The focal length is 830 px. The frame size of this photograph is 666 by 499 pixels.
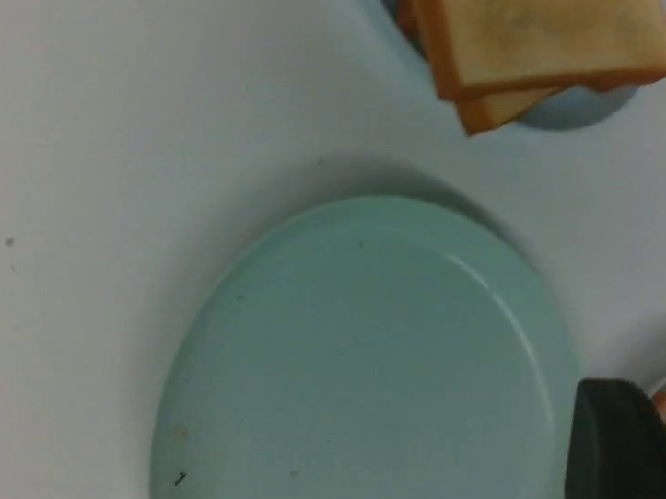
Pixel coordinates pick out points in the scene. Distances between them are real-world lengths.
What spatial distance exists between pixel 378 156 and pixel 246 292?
0.086m

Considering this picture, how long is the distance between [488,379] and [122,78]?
18.8 centimetres

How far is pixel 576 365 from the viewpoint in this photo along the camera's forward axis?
35.4cm

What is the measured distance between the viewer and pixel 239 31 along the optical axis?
324mm

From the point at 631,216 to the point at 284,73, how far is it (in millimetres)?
200

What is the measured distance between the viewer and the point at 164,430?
0.276 metres

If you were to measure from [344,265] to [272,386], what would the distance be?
55 mm

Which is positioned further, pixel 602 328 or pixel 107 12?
pixel 602 328

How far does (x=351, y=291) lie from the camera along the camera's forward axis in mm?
322

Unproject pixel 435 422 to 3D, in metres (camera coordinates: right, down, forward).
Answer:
(0.041, 0.069, 0.332)

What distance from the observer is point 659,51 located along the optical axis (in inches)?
13.13

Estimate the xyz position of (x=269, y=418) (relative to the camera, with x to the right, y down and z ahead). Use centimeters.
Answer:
(-2.2, 6.0, 29.7)

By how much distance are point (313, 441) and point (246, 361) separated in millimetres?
39

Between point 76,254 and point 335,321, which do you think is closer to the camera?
point 76,254

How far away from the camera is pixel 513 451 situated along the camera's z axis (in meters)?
0.349

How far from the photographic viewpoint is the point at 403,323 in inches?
13.07

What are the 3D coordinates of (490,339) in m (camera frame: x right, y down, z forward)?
(0.067, 0.038, 0.352)

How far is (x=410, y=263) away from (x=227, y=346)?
8.6 centimetres

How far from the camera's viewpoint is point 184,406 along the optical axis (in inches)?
11.08

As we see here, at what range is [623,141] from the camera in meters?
0.425

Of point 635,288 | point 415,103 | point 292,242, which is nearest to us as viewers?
point 292,242

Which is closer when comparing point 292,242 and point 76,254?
point 76,254

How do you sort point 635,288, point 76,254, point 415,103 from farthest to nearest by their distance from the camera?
point 635,288 → point 415,103 → point 76,254
